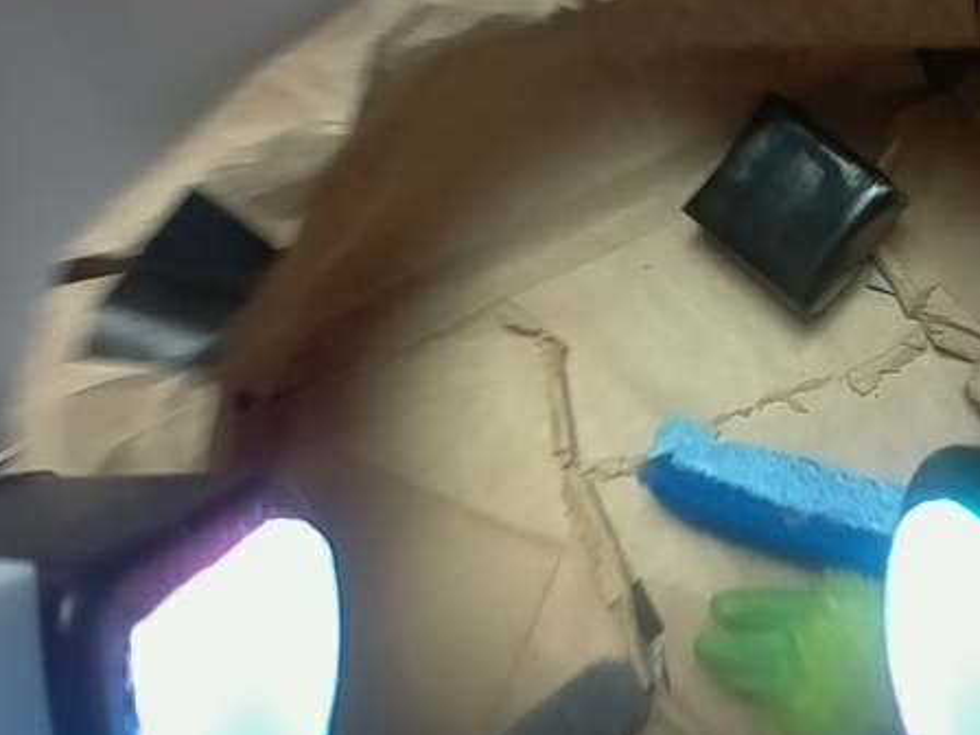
<question>the black box how wide
Answer in m. Format: JSON</question>
<answer>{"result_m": 0.048}</answer>
<question>Let me know the depth of the black box. Answer in m. Format: JSON</question>
<answer>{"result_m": 0.194}</answer>
<question>Depth reading at the blue sponge? Answer in m. Format: JSON</question>
<answer>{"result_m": 0.164}</answer>
